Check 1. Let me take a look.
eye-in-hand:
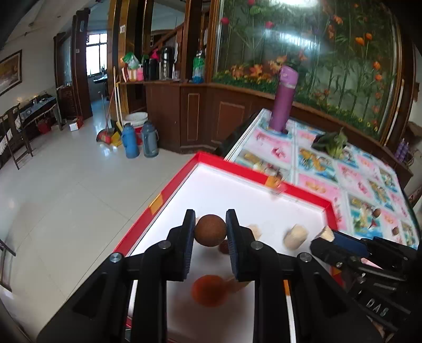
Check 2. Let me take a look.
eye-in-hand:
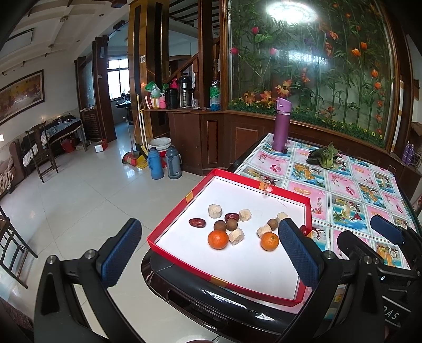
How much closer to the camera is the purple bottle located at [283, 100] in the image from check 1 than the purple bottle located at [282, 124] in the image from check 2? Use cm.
14.1 cm.
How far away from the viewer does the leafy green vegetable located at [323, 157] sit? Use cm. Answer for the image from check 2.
About 50.0 cm.
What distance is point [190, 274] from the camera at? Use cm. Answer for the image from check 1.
About 14.7 cm.
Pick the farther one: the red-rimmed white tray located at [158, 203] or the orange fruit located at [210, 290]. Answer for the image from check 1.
The red-rimmed white tray.
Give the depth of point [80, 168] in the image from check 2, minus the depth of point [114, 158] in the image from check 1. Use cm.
53.8 cm.
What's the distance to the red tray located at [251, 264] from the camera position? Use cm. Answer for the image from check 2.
About 23.0 cm.
